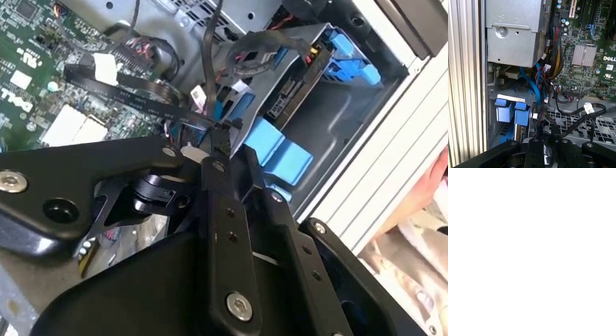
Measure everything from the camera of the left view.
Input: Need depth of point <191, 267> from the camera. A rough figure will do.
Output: 8 cm
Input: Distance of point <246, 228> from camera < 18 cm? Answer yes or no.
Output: Yes
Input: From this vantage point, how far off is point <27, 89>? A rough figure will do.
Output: 27 cm
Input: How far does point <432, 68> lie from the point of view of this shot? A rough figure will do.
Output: 44 cm
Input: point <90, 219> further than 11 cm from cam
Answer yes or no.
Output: No
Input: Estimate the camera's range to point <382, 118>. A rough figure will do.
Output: 23 cm
